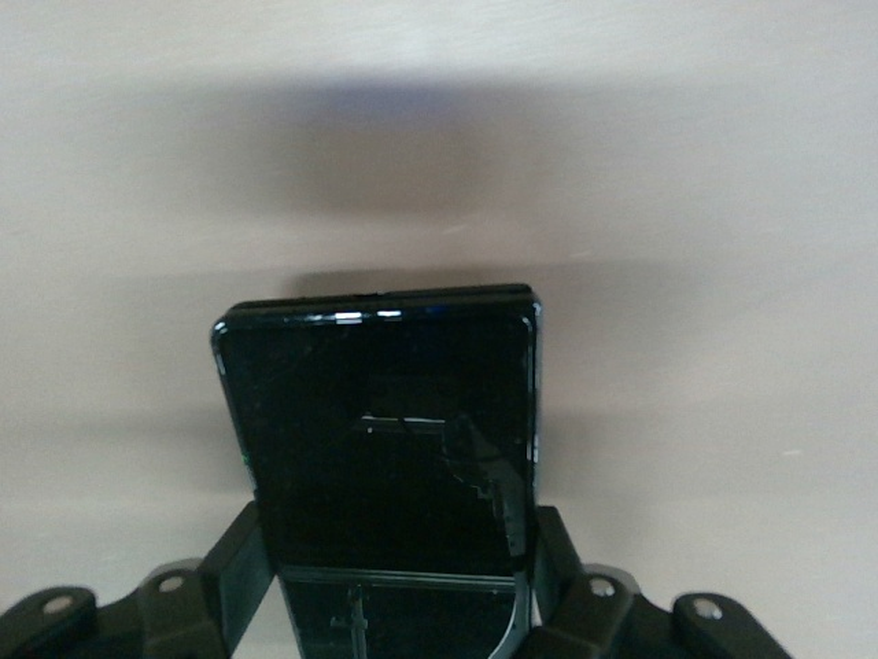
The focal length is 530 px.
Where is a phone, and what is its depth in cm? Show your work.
Location: (382, 408)
Edge pixels: (250, 471), (535, 471)
Size in the image = 535 - 250 = 285 px
Physical size ≈ 7.0 cm
Depth = focal length × physical size / size in the image = 530 × 7.0 / 285 = 13.0 cm
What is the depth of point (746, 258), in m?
0.145
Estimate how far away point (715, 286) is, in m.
0.148
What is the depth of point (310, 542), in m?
0.138
